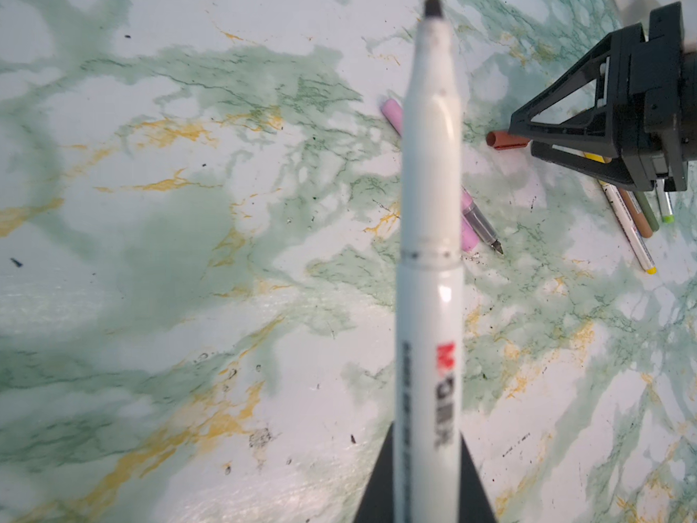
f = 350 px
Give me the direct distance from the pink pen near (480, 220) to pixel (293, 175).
Roughly 12 cm
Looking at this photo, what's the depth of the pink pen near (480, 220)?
Roughly 22 cm
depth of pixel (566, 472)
Roughly 24 cm
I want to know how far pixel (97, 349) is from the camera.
Roughly 16 cm
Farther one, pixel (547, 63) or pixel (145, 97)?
Pixel (547, 63)
